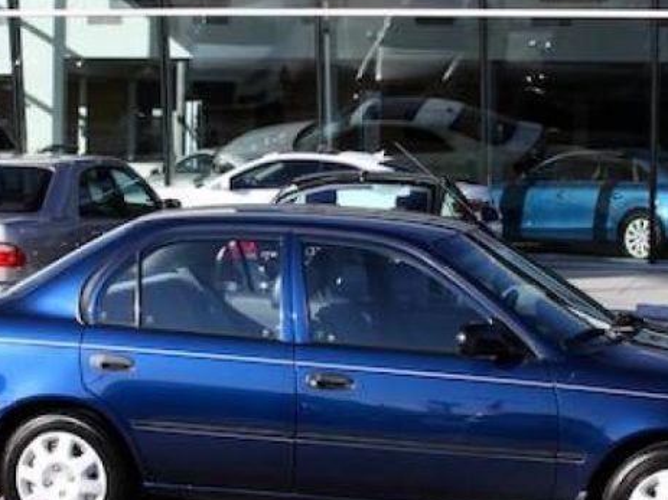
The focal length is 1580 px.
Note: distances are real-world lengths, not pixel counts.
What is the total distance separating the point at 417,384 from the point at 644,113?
12824 millimetres

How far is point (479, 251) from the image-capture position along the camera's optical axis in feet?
22.7

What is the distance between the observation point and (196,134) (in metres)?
20.0

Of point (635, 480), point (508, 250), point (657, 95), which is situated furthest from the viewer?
point (657, 95)

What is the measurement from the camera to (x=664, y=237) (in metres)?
18.6

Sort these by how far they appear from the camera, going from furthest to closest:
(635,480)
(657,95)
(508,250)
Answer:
(657,95), (508,250), (635,480)

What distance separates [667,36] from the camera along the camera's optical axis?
725 inches

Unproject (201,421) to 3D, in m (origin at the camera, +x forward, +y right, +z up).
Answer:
(6.52, -0.55, -0.71)

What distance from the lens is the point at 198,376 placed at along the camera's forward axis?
21.4 ft

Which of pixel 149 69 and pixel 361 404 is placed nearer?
pixel 361 404

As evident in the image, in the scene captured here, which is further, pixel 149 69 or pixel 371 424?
pixel 149 69

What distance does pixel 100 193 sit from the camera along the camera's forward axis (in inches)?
484

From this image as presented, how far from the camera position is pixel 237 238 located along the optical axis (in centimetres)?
669

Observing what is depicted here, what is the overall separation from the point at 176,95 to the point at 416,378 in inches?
559

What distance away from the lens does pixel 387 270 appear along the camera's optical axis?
6531mm

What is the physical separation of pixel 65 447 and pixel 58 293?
2.19 ft

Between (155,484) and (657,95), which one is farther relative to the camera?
(657,95)

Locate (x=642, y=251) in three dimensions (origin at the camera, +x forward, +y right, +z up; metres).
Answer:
(18.59, 3.65, -0.02)

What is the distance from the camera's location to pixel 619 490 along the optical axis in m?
6.15

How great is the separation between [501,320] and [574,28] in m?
12.9

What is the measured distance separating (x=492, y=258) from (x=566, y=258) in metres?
12.0

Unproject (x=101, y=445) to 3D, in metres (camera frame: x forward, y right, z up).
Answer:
(6.66, -0.98, -0.83)

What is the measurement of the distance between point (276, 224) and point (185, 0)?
13683 millimetres
